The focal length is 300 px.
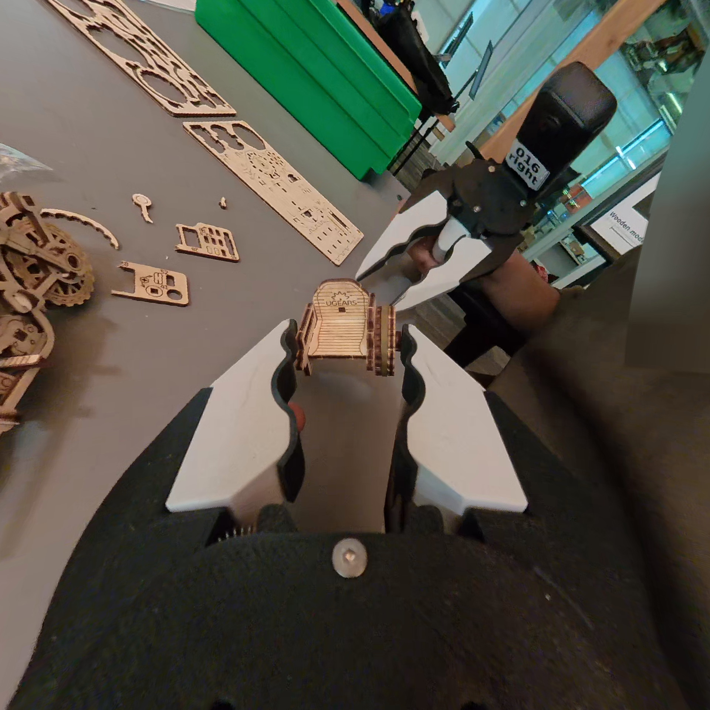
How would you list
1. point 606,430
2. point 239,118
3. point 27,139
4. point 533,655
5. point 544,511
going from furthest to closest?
1. point 239,118
2. point 606,430
3. point 27,139
4. point 544,511
5. point 533,655

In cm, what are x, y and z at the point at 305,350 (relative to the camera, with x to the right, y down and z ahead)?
(-2.2, -0.2, 13.0)

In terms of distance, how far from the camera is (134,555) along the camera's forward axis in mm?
54

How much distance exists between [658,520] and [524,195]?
0.24 meters

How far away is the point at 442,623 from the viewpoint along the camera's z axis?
0.04 metres

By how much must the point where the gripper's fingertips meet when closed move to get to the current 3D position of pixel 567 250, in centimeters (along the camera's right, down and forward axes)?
(299.7, -146.7, 405.6)

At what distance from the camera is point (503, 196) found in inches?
9.95

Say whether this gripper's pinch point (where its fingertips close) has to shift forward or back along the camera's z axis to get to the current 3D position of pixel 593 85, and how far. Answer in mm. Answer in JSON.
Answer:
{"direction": "forward", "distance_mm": 20}

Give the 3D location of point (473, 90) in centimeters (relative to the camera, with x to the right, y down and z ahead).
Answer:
(95.7, -213.3, 239.8)

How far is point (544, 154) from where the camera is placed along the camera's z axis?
8.39 inches

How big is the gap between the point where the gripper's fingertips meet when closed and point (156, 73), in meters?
0.30

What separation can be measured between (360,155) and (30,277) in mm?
409

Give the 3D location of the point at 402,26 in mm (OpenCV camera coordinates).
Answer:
(187, -1284, 1165)

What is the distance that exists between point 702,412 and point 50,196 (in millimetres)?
353

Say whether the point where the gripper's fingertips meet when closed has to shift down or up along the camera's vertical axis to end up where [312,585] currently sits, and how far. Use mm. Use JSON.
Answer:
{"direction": "down", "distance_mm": 51}

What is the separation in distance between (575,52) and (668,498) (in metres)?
2.91

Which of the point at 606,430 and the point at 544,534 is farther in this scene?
the point at 606,430

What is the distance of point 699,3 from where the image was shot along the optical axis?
2404 millimetres

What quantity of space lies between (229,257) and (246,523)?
177 mm

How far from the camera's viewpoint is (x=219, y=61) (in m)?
0.35

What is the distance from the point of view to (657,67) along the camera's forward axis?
361.5cm

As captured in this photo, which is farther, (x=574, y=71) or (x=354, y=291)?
(x=574, y=71)

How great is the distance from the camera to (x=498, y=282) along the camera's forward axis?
14.33 inches

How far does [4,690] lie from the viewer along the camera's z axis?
77 mm

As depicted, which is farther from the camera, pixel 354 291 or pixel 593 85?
pixel 593 85

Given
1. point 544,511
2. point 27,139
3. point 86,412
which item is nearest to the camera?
point 544,511

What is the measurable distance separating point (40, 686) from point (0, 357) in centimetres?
9.5
